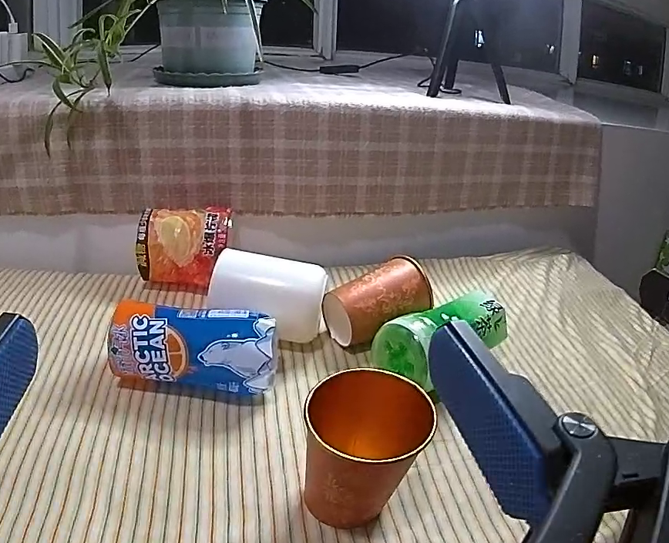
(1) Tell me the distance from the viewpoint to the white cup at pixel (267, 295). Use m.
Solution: 0.398
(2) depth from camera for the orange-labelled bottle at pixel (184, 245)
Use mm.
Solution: 447
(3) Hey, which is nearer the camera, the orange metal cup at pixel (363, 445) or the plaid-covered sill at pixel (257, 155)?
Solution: orange metal cup
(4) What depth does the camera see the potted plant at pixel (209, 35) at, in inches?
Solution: 19.9
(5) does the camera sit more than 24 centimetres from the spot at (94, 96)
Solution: yep
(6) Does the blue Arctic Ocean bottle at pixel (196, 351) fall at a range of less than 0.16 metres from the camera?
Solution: nope
